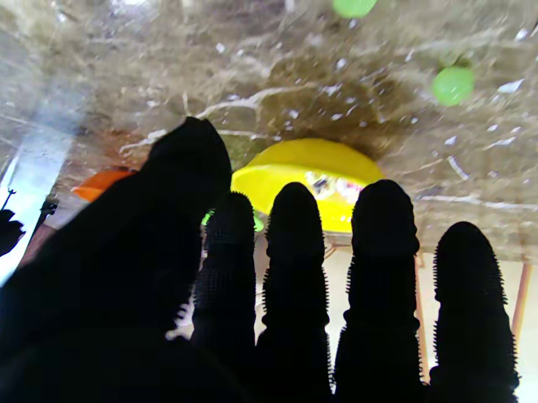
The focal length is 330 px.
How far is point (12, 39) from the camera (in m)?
0.226
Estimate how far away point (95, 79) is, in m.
0.253
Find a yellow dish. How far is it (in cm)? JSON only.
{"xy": [317, 163], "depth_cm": 23.3}
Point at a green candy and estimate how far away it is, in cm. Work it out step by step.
Pixel: (454, 80)
Edge pixels: (432, 86), (473, 86)
Size in the image = 473 − 432 = 41 px
True size ≈ 2.0 cm
Depth = focal length × true size ÷ size in the image = 330 × 2.0 ÷ 41 = 16.1 cm
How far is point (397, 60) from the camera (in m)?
0.172
